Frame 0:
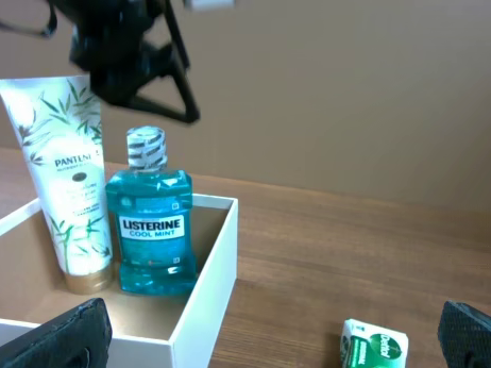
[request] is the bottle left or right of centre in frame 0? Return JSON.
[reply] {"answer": "left"}
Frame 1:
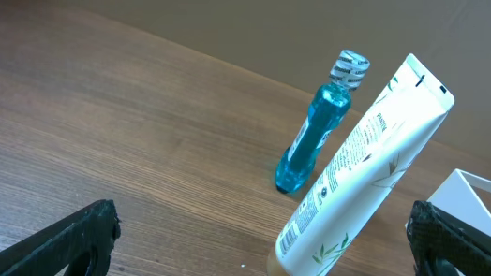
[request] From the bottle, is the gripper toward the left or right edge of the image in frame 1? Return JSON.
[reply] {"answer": "left"}
